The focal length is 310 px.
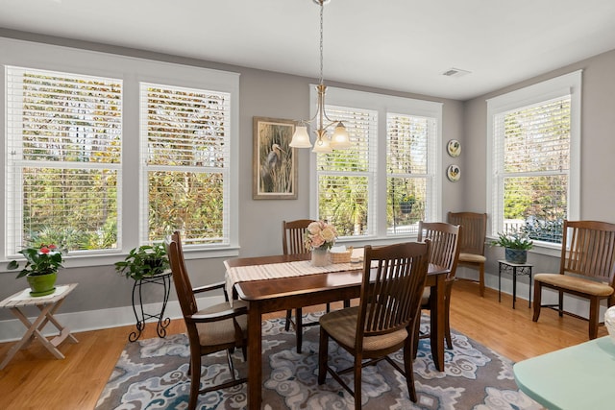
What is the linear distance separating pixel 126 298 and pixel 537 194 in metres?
4.94

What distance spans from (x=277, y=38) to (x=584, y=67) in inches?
130

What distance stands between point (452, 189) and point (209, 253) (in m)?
3.69

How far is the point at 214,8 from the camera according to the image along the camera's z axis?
7.89 ft

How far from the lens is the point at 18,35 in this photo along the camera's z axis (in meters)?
2.75

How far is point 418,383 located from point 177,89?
11.4ft

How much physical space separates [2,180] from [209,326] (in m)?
2.40

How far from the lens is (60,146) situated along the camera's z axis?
9.48 ft

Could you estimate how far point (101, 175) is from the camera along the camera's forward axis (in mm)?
3045

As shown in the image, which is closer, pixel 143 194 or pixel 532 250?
pixel 143 194

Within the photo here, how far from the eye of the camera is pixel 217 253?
3430 millimetres

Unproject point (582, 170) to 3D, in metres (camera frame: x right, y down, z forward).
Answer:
(3.02, -0.38, 3.37)

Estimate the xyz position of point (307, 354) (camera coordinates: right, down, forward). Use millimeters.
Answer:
(4, 1240, 2543)

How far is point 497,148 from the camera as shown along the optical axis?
4.38m

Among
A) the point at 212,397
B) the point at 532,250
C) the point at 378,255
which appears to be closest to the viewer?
the point at 378,255

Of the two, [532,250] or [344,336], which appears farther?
[532,250]

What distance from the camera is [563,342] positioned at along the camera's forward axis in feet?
9.08

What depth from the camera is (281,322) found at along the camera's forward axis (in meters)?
3.20

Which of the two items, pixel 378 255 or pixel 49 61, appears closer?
pixel 378 255

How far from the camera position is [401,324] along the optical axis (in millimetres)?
1898

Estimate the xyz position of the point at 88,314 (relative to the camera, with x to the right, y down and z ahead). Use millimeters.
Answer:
(-2126, 1065, 2990)

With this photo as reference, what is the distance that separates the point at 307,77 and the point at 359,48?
91 centimetres

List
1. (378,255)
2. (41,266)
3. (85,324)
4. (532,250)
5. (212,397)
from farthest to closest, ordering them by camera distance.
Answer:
(532,250) > (85,324) > (41,266) > (212,397) > (378,255)
